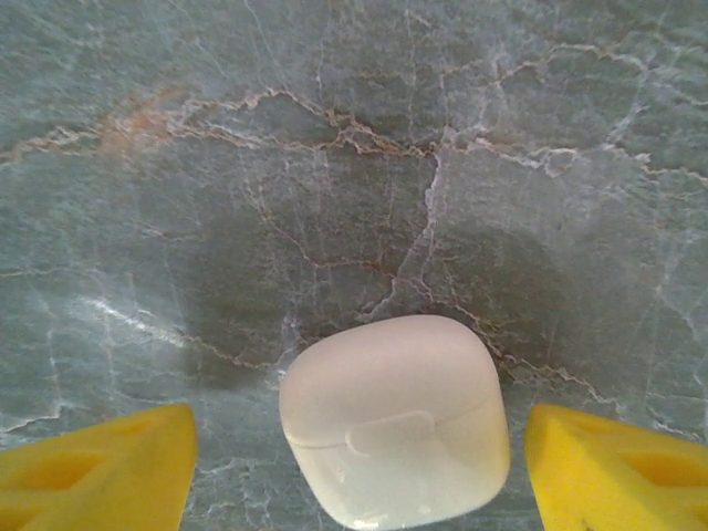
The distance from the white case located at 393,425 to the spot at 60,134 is 8.9 centimetres.
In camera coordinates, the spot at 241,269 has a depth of 9.5 centimetres.
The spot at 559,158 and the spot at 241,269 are 7.0 centimetres apart.
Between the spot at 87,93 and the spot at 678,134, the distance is 11.6 centimetres.
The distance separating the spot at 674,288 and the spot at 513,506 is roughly 6.8 centimetres.
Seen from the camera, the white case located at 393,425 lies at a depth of 8.4 centimetres.
